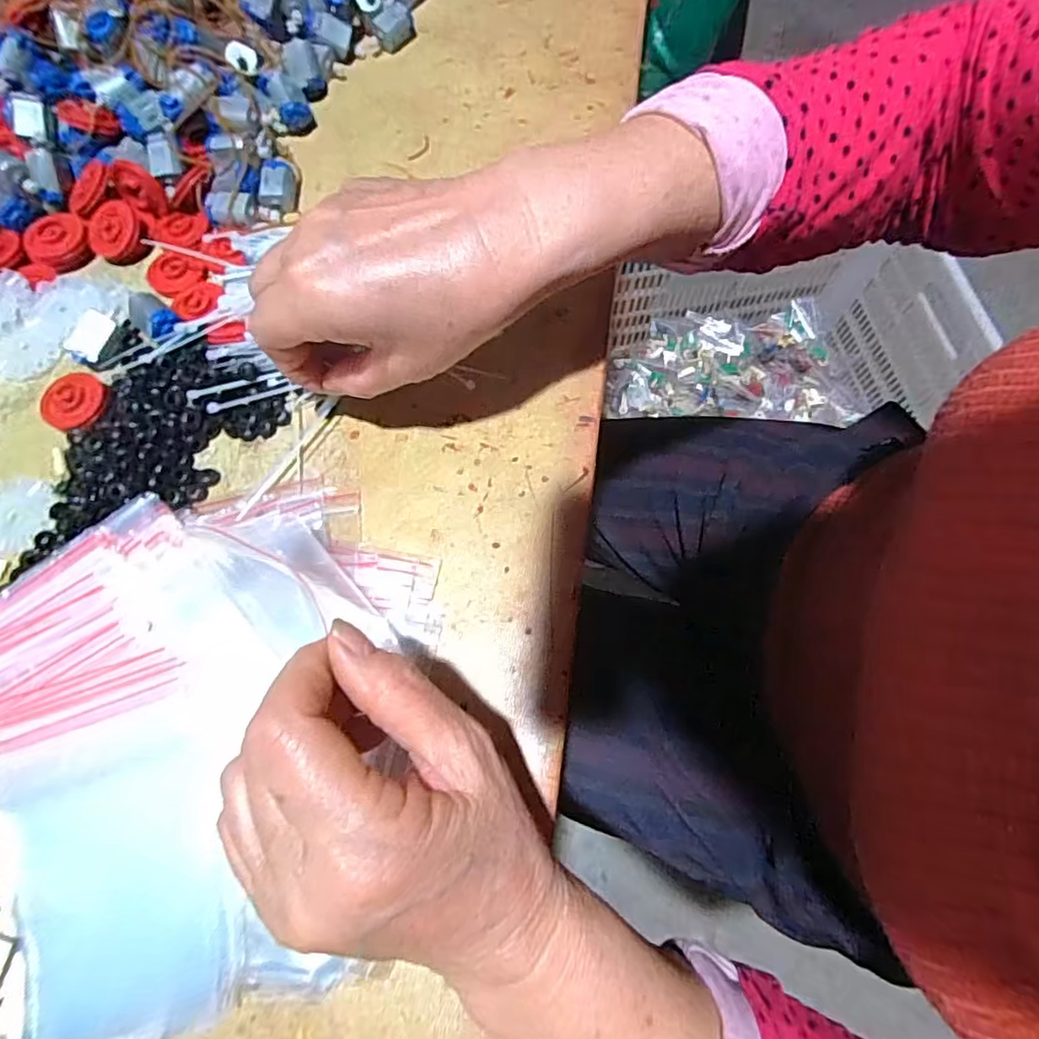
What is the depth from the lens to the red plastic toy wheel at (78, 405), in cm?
30.1
